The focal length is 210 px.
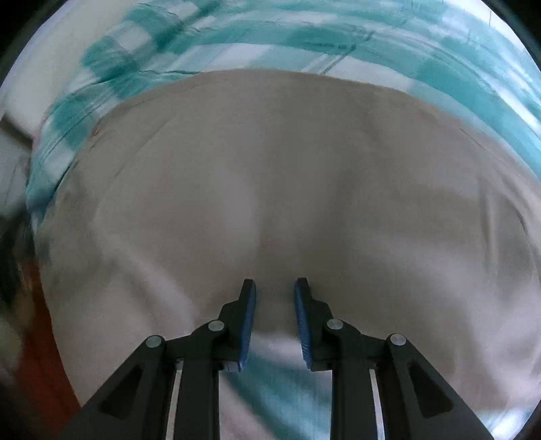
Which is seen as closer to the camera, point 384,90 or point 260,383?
point 260,383

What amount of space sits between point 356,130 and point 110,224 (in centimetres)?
21.1

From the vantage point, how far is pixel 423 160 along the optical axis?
99mm

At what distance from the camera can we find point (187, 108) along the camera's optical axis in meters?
0.163

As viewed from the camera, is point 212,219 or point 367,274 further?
point 212,219

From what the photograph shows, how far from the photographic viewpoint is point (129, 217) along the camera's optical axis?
141 mm

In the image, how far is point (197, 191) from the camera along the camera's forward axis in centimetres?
13.2

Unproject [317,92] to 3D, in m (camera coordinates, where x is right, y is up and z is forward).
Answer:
(0.034, 0.109, 0.132)

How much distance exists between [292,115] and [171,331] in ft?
0.544

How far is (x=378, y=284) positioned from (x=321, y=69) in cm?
17.5

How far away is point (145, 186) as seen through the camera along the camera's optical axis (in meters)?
0.145

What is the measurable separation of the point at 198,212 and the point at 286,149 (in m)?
0.069

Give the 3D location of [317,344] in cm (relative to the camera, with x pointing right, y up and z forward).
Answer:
(1.6, -4.1, 6.9)

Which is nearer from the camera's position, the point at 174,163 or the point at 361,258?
the point at 361,258

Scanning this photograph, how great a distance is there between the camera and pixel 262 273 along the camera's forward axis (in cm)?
10.9

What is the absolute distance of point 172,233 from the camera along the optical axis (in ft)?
0.420

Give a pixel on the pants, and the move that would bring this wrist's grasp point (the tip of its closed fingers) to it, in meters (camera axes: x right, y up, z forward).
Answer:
[270,189], offset (-0.003, 0.062, -0.009)

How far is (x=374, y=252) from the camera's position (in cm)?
9.8
